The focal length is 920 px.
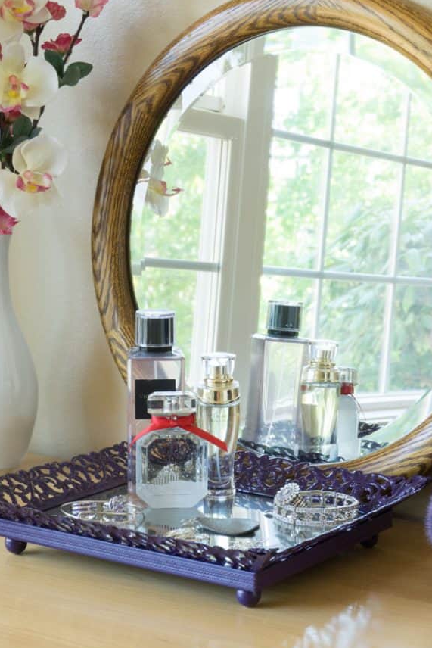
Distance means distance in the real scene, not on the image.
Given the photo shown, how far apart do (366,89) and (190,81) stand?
24 cm

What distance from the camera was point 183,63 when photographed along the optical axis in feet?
3.62

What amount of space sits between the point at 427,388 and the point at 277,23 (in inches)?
17.2

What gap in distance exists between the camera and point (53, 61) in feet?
3.68

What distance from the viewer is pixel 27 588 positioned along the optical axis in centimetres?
77

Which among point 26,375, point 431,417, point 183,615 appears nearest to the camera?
point 183,615

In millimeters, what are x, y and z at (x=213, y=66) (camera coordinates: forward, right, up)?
(1086, -3, 306)

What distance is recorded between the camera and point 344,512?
33.6 inches

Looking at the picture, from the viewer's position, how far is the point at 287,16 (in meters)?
1.01

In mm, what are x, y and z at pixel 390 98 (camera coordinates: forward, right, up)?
(965, 184, 239)

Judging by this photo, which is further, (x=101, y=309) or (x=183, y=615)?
(x=101, y=309)

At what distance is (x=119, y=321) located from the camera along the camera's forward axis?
3.86 feet

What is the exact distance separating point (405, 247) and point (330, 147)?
14 centimetres

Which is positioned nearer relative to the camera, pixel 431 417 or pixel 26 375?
pixel 431 417

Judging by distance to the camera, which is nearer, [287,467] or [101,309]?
[287,467]

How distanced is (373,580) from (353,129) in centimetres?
47

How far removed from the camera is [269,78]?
1.05 metres

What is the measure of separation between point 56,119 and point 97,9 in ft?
0.65

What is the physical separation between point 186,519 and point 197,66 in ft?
1.78

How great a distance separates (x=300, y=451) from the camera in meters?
1.02

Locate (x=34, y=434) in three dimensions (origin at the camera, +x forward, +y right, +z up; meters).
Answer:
(1.32, -0.26, -0.16)

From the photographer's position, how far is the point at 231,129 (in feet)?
3.53

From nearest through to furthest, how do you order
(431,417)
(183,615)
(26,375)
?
(183,615)
(431,417)
(26,375)
